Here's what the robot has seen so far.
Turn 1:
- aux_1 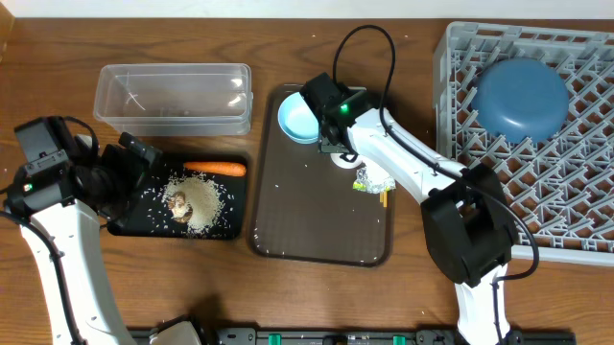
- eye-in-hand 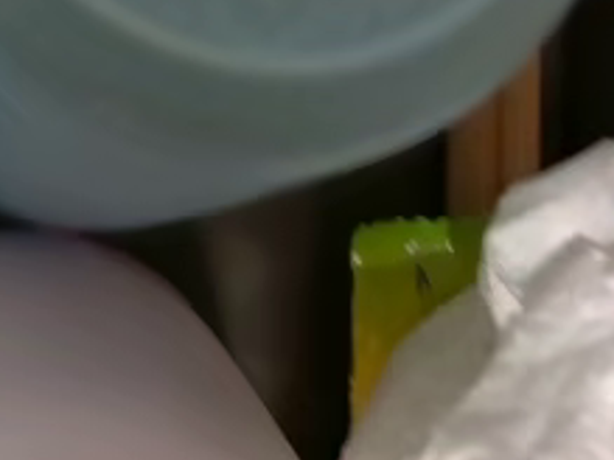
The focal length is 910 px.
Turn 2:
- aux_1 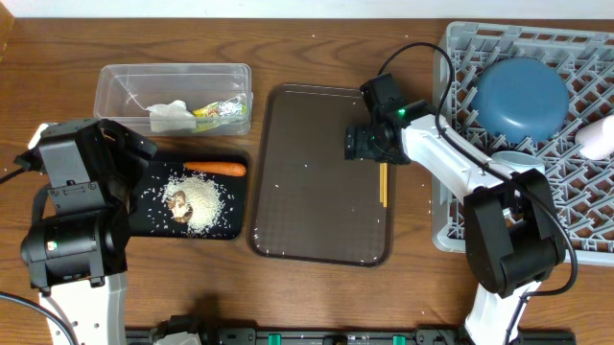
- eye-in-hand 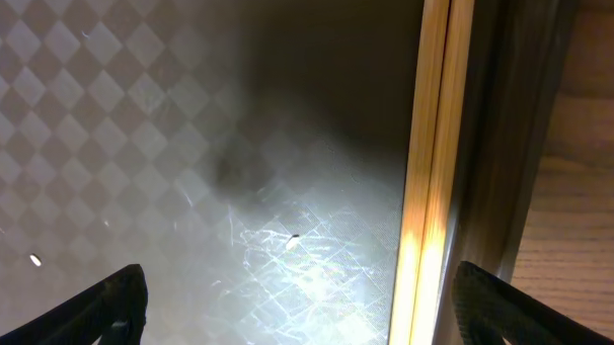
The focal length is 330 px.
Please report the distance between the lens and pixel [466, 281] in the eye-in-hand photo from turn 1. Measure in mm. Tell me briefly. Close to 131 millimetres.
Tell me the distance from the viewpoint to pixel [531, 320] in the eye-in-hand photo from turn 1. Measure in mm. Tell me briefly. Maybe 113 millimetres.
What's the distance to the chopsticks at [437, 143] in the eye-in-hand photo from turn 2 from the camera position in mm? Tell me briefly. Looks like 107 millimetres.
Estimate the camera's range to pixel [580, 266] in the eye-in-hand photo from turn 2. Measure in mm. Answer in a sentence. It's 119 millimetres away.
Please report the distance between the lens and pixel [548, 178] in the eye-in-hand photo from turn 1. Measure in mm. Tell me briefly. Somewhere near 115 millimetres.
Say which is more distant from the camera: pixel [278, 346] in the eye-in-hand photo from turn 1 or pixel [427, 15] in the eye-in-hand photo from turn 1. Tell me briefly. Pixel [278, 346] in the eye-in-hand photo from turn 1.
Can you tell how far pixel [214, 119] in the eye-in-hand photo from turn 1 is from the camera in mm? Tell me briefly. Depth: 67 millimetres.
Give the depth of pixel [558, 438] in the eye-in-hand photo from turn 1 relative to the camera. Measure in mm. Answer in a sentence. It's roughly 113 millimetres from the lens.
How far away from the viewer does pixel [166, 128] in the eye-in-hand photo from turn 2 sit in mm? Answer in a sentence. Its depth is about 127 millimetres.
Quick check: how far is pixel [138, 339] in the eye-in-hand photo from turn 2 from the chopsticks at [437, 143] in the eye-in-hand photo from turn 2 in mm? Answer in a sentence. My estimate is 104 millimetres.
